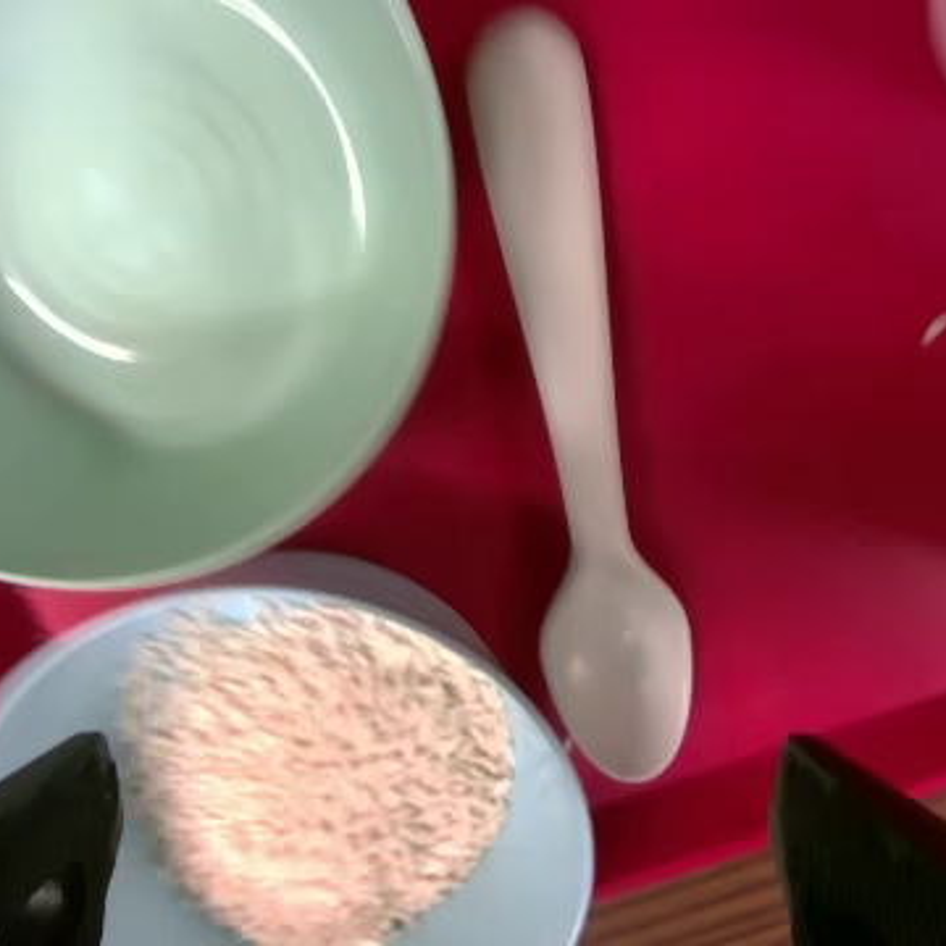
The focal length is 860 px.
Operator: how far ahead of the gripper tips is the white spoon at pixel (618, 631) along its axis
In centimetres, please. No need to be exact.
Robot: 8 cm
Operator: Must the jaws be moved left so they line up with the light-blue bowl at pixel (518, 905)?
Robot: no
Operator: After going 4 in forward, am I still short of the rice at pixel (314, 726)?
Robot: no
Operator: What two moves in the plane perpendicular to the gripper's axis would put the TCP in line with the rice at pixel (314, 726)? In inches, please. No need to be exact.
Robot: left 1 in, down 2 in
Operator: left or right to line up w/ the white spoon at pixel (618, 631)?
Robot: right
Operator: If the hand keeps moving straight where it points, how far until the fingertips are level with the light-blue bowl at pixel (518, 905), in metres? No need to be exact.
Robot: 0.05 m
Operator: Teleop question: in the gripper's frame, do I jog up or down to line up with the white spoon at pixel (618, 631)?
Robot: down
